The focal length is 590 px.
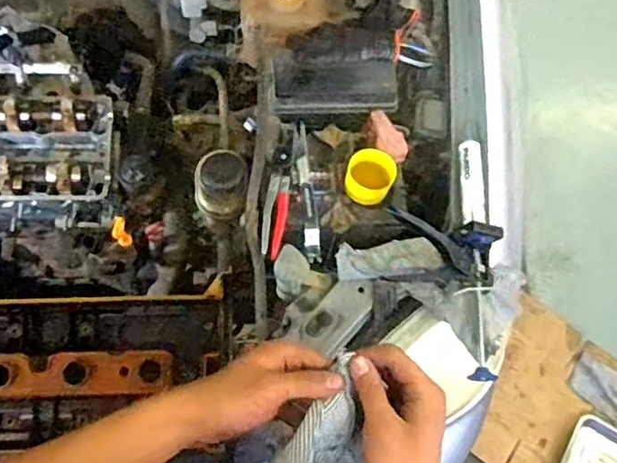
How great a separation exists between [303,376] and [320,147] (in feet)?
1.773

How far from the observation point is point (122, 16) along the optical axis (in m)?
1.284

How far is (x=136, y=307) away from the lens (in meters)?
0.772

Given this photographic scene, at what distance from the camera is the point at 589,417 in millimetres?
1687

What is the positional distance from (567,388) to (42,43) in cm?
161.3

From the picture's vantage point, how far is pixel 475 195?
891 mm

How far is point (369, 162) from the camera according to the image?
906 mm

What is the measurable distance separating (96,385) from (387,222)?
0.478 meters

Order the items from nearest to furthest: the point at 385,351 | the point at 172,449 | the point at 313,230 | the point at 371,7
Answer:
the point at 172,449 → the point at 385,351 → the point at 313,230 → the point at 371,7

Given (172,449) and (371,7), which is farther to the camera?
(371,7)

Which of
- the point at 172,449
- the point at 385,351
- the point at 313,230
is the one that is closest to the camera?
the point at 172,449

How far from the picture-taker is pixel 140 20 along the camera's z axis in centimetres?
128.5

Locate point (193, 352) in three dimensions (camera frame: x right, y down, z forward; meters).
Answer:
(-0.155, 0.162, 0.769)

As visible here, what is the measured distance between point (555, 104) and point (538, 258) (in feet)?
2.174

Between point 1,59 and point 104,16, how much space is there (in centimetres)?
35.4

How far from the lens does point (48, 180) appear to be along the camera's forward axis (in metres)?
0.921

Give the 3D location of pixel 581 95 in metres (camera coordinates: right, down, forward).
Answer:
(0.985, -0.488, 2.277)

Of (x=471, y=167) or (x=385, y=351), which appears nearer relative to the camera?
(x=385, y=351)

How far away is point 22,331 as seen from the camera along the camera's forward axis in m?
0.764

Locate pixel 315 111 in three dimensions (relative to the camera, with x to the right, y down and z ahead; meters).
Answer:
(0.009, -0.191, 0.962)

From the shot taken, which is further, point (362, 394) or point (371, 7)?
point (371, 7)

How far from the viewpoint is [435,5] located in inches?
40.89

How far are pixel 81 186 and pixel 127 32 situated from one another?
515 mm
